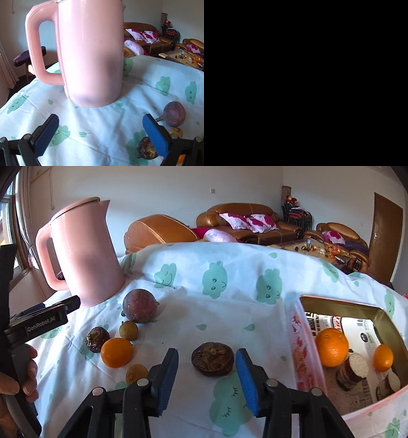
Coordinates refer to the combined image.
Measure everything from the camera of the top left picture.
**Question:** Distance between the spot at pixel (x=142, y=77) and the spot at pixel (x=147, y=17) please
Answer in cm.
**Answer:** 367cm

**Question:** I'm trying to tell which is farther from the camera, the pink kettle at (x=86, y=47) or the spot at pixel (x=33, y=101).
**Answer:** the spot at pixel (x=33, y=101)

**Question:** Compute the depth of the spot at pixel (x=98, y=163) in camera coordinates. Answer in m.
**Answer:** 0.11m

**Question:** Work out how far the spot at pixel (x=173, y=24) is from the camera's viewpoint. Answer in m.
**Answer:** 2.90m

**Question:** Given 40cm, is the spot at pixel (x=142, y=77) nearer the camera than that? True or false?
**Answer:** true

